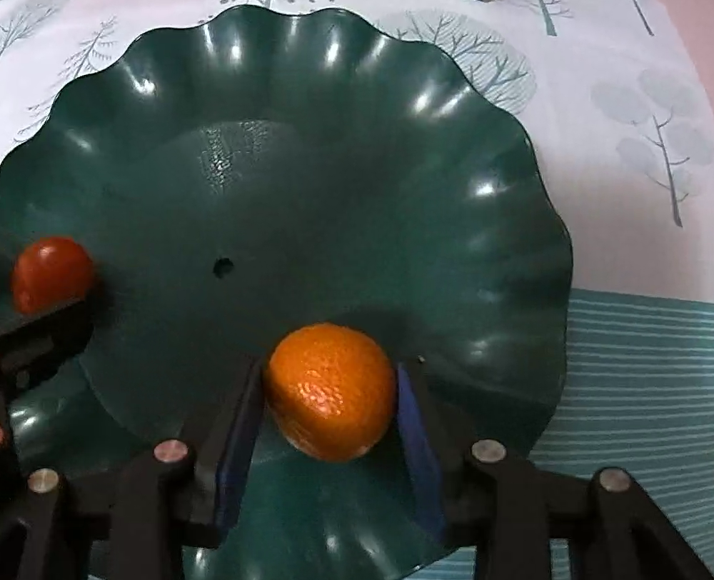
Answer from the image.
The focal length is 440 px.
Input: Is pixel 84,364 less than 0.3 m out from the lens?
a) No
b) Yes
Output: b
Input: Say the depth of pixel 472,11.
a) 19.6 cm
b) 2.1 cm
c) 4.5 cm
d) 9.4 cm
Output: a
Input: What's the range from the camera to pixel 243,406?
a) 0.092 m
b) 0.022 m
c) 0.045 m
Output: a
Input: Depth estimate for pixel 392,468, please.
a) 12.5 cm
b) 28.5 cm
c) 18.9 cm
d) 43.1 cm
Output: a
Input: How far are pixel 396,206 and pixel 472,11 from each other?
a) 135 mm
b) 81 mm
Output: a
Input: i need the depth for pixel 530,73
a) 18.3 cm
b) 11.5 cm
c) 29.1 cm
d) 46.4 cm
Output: a
